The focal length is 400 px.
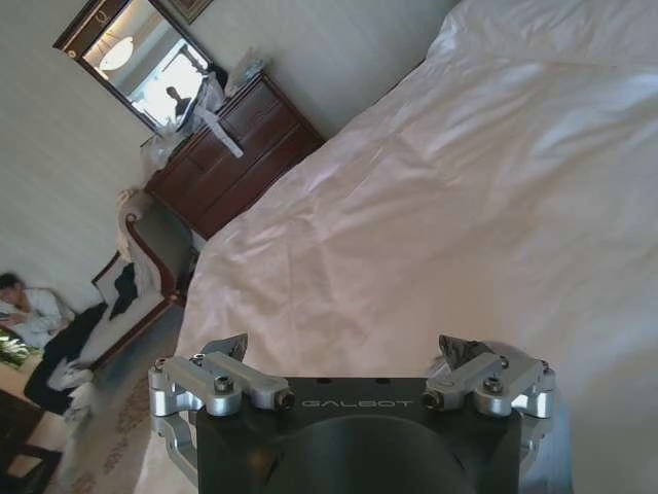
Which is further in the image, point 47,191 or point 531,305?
point 47,191

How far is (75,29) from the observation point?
2.692m

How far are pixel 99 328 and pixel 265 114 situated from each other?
2.117 metres

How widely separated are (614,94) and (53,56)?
3.407m

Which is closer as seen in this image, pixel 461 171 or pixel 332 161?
pixel 461 171

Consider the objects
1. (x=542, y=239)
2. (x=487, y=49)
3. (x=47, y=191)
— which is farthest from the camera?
(x=47, y=191)

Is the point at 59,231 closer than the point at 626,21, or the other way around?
the point at 626,21

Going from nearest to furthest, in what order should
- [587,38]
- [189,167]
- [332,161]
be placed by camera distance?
[587,38]
[332,161]
[189,167]

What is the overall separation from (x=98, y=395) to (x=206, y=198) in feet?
6.452

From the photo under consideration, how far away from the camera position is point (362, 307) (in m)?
0.614

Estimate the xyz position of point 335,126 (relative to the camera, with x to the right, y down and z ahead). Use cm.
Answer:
(9.1, -99.7, 325.4)

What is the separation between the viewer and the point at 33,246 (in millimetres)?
3377

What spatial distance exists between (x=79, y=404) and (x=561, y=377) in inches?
148.49

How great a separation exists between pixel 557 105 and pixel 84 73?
3.244 metres

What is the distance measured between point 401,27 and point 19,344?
13.637 feet

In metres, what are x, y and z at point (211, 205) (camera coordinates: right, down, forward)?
(-0.821, -0.321, 2.924)

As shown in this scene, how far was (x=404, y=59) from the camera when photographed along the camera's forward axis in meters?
3.115

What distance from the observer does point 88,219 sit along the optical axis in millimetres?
3341

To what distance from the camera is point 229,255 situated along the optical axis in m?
1.259

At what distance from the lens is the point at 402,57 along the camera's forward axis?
3.106 m

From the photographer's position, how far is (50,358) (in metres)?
3.247

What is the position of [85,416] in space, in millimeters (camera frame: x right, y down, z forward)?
(-1874, 1311, 3135)

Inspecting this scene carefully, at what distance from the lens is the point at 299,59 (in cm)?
302.1
